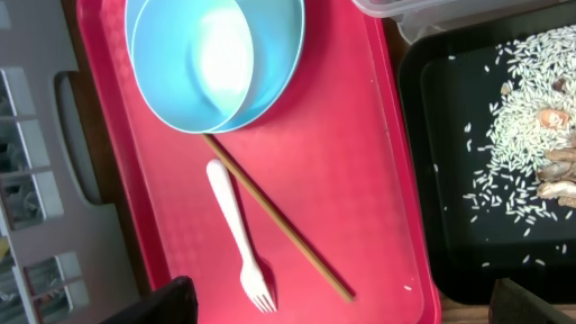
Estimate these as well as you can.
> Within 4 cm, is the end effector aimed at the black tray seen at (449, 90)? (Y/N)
N
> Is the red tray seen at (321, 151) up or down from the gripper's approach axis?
down
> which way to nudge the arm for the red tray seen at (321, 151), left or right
left
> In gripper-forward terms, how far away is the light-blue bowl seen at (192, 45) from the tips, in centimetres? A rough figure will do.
about 28 cm
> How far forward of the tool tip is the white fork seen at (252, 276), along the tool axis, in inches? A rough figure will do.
about 8 in
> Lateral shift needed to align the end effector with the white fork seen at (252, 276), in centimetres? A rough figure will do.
left 9 cm
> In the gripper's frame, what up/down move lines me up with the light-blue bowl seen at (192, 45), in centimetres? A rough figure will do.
up 3 cm
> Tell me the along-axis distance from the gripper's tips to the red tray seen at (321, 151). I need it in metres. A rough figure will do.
about 0.22 m
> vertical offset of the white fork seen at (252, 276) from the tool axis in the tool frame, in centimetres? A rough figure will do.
down 17 cm
